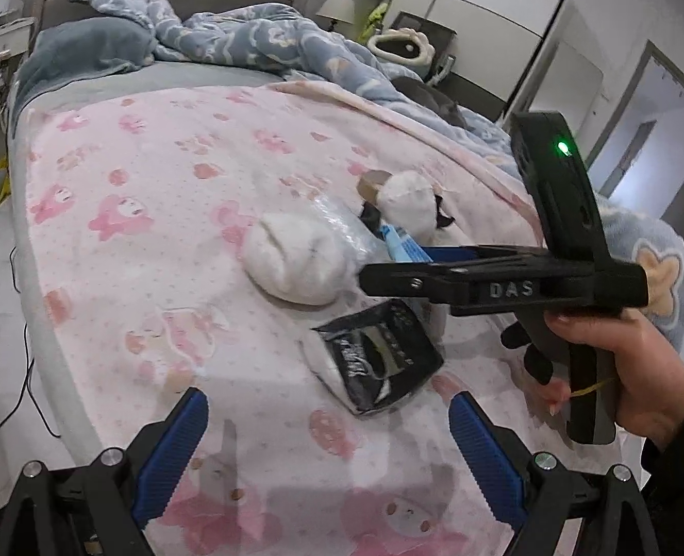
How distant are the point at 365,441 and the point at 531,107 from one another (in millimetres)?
2509

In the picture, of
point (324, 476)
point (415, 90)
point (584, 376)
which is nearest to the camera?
point (324, 476)

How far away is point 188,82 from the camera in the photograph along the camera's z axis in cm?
50.2

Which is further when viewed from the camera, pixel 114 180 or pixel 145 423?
pixel 114 180

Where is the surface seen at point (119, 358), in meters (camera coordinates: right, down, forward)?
(-0.116, 0.040, 0.133)

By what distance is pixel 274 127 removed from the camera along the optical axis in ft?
1.312

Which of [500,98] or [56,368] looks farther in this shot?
[500,98]

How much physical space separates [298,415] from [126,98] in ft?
1.764

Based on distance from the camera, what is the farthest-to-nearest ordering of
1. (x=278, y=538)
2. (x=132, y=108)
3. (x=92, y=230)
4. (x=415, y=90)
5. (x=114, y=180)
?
(x=415, y=90)
(x=132, y=108)
(x=114, y=180)
(x=92, y=230)
(x=278, y=538)

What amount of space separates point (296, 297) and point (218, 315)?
0.046m

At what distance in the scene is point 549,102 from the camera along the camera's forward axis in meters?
1.673

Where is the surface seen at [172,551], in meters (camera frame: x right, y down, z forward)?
(-0.070, 0.113, 0.080)

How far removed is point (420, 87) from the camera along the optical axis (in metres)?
0.767

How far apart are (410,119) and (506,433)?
1.451 feet

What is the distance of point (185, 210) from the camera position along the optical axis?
222 mm

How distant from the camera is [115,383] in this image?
0.125 meters

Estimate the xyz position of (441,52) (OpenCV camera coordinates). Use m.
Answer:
(0.655, -1.464, 1.591)

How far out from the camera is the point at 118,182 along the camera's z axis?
0.225 meters

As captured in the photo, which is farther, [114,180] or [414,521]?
[114,180]

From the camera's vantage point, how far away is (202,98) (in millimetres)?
417

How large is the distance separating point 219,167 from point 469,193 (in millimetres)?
287

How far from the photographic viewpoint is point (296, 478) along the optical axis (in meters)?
0.121

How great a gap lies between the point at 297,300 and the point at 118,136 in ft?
1.034
